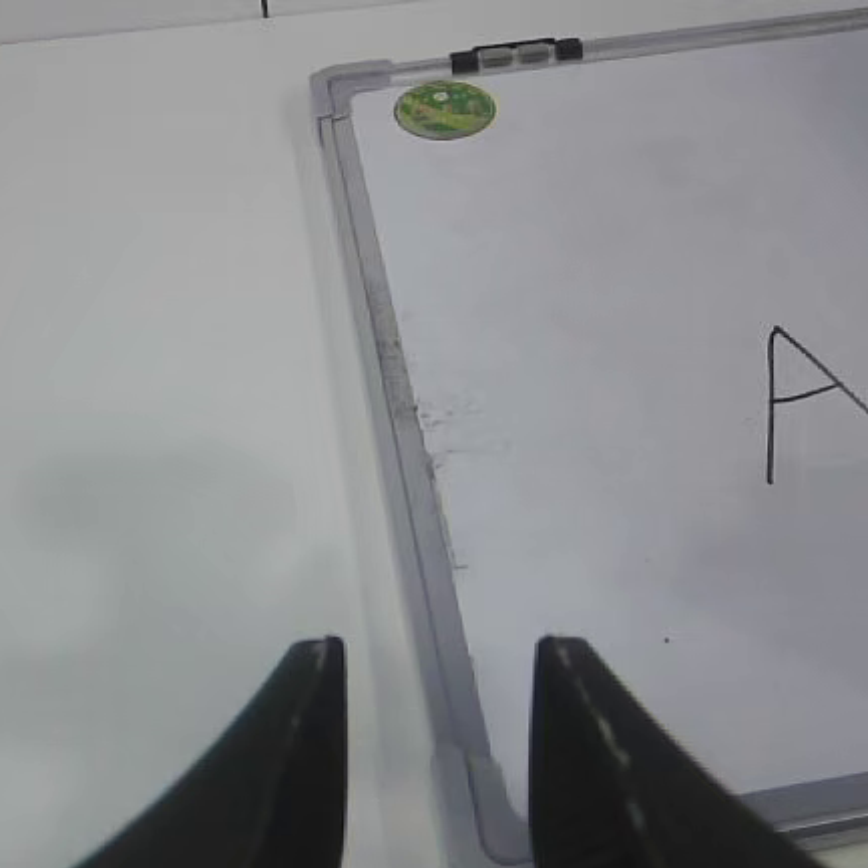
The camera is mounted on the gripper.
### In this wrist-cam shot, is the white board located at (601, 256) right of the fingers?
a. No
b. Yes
b.

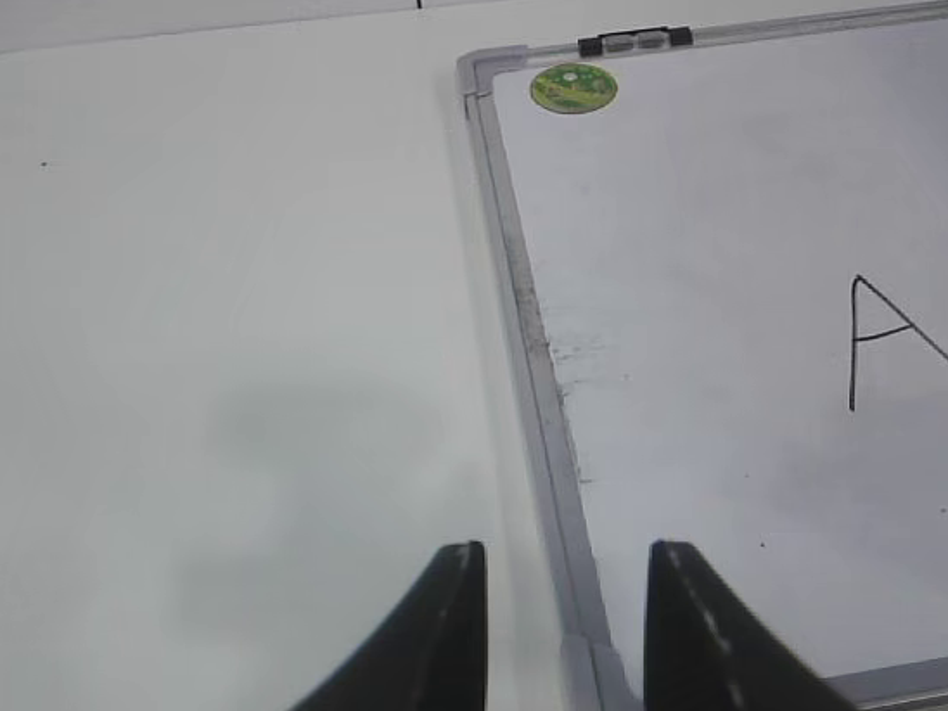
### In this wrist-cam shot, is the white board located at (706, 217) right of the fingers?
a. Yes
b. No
a.

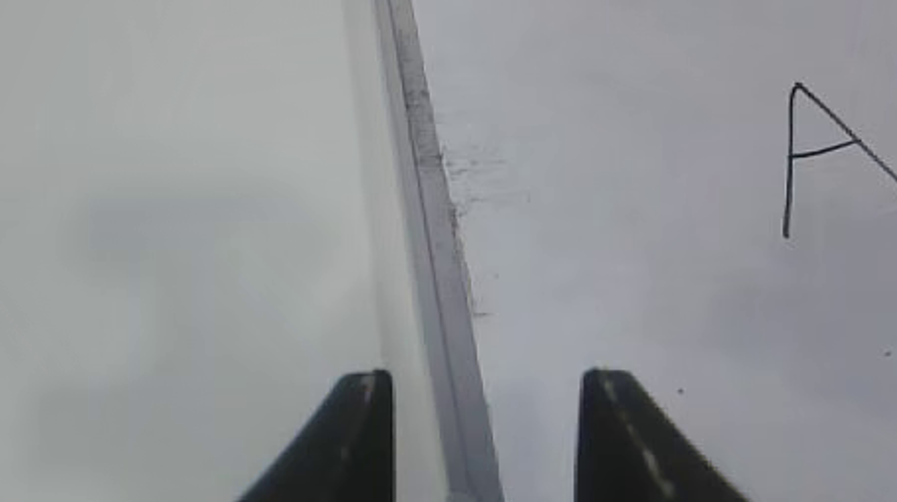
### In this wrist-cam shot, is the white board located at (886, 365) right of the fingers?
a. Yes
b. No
a.

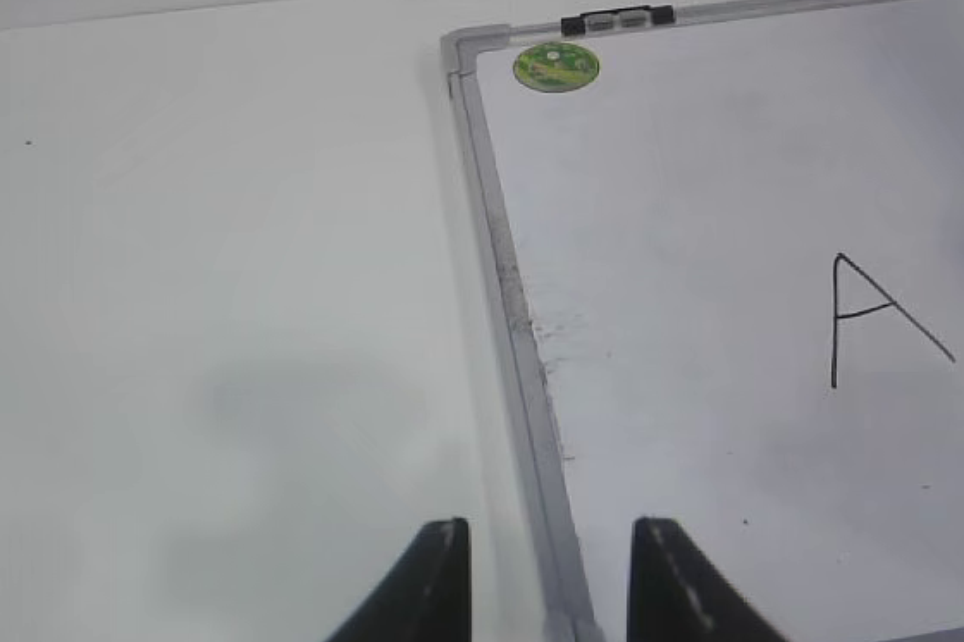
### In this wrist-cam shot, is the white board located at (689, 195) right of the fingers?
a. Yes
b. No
a.

